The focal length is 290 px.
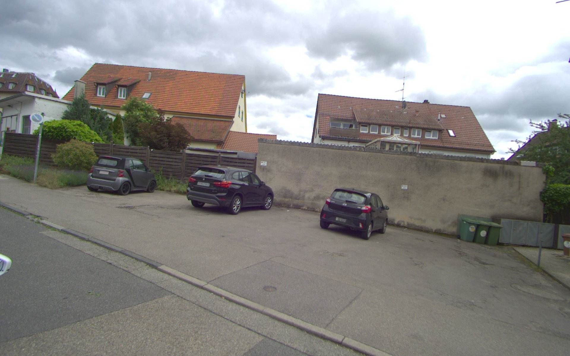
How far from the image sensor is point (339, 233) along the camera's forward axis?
9773 mm

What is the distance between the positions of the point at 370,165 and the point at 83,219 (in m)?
12.4

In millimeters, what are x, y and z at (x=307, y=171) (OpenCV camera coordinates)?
(1103, -728, 15104)

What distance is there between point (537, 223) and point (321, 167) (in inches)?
441

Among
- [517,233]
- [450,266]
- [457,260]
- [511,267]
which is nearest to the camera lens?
[450,266]

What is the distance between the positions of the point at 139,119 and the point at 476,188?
23.4m

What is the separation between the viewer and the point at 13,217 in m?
6.60

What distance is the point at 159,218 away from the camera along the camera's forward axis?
8.27m

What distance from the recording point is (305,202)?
1507 centimetres

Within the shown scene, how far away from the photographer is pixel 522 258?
11792 mm

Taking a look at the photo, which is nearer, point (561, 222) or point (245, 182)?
point (245, 182)

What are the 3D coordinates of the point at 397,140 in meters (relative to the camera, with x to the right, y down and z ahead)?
(10.59, -4.21, 28.05)

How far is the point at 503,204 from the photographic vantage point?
15136mm

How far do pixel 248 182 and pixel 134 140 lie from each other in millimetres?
16849

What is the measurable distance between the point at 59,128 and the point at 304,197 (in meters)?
12.7

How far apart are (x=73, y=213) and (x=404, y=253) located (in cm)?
885

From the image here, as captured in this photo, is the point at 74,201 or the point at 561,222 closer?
the point at 74,201

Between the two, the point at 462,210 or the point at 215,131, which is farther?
the point at 215,131

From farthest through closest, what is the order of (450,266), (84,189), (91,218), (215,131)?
(215,131)
(84,189)
(450,266)
(91,218)

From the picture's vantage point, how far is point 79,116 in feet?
61.9

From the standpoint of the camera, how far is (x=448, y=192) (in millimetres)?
15124

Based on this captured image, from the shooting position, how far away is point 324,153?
15112 mm

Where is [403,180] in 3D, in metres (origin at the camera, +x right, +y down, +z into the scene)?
(6.02, -0.28, 15.10)
